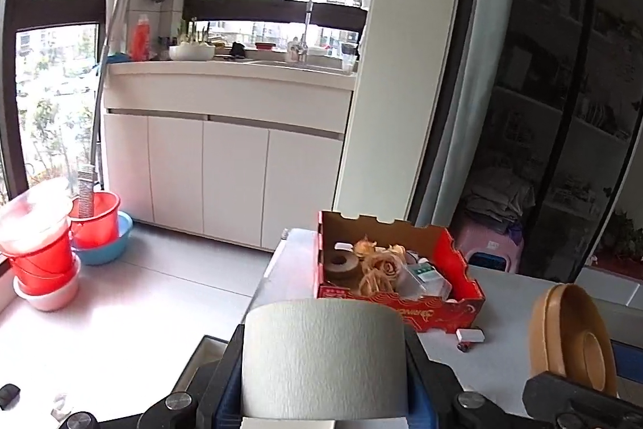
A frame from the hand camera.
In this image, the depth of the white tape roll is roughly 3 inches.
